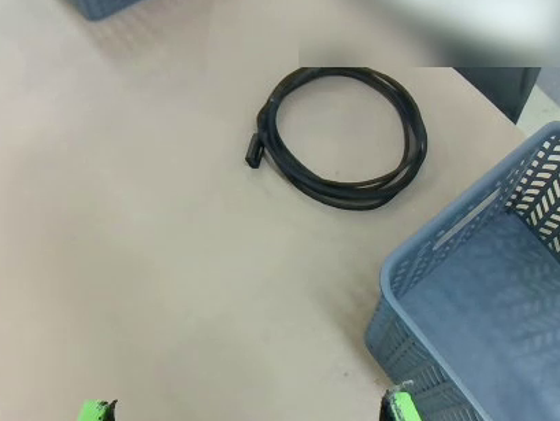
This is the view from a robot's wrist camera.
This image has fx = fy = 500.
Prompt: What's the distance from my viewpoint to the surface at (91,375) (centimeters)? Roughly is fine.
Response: 37 cm.

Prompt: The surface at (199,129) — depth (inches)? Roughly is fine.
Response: 19 in.

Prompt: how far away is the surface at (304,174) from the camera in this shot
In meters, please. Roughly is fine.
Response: 0.45 m.

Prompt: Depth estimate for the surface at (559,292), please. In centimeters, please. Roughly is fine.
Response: 41 cm.

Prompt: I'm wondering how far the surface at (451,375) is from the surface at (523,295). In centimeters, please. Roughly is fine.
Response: 19 cm.

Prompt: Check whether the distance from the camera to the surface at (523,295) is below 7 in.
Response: Nope.

